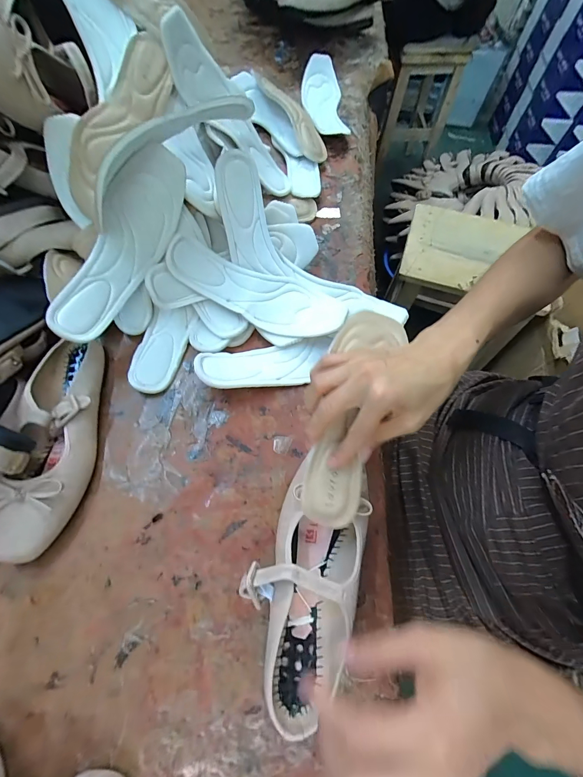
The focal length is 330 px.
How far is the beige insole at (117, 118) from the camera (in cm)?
38.7
